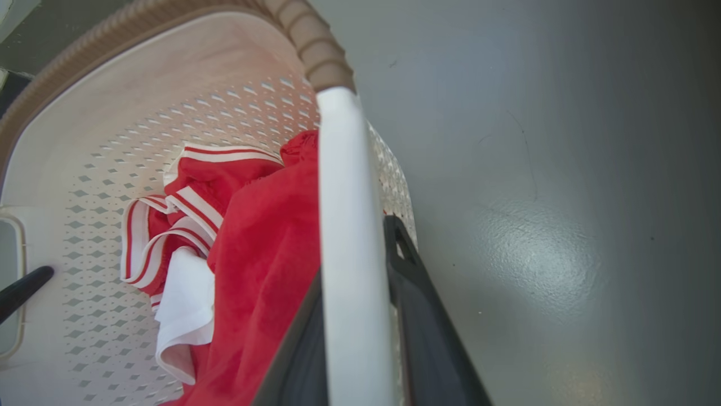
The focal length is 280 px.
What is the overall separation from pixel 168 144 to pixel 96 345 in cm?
17.8

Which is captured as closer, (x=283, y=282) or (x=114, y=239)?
(x=283, y=282)

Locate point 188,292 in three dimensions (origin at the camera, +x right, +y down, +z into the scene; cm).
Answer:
(-12.4, 6.5, 19.7)

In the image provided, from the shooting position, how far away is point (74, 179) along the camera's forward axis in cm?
20.5

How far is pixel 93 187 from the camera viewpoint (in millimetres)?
217

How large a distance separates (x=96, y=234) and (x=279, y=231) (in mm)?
201

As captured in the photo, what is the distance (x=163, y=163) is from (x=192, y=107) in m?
0.079

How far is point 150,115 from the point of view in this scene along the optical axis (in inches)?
7.25

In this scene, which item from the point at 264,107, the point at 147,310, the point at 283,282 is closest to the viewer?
the point at 283,282

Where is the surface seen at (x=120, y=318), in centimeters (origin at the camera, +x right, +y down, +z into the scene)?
(-21.2, 10.3, 23.5)

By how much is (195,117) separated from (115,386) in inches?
8.60

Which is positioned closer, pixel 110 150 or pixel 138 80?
pixel 138 80

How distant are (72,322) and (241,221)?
199 millimetres

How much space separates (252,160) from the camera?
0.678 ft

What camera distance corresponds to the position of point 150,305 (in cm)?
24.5

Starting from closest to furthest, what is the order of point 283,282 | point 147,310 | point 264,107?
point 283,282 < point 264,107 < point 147,310

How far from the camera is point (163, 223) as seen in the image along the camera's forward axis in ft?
0.788

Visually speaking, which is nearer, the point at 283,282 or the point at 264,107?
the point at 283,282

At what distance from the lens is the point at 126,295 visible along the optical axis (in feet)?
0.795

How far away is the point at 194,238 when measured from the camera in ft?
0.709

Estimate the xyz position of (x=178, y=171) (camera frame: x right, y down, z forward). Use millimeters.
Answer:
(-143, -24, 214)

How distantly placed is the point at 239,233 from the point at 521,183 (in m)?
0.183

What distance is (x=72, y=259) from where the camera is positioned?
0.217 m
